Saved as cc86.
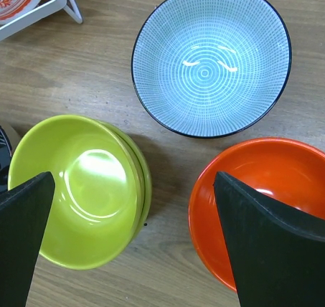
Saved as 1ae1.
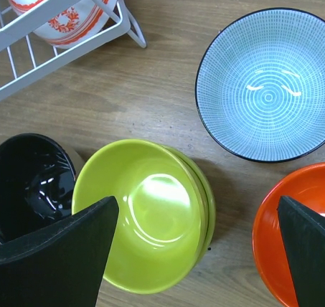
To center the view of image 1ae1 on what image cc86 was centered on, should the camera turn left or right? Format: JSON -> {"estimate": "right"}
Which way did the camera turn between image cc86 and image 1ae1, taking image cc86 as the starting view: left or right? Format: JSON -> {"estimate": "left"}
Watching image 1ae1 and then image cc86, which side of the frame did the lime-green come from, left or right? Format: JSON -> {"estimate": "right"}
